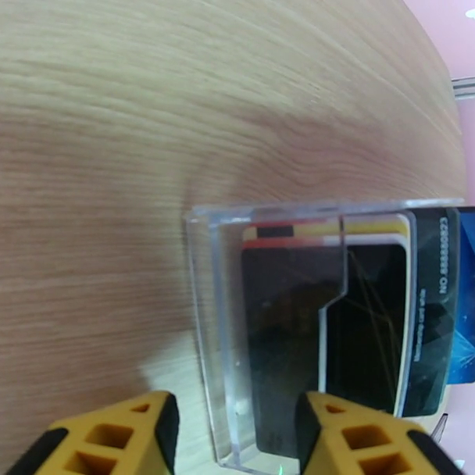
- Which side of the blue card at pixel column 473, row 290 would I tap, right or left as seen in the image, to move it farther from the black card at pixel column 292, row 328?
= left
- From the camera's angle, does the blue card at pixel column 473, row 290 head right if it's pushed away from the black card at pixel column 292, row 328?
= yes
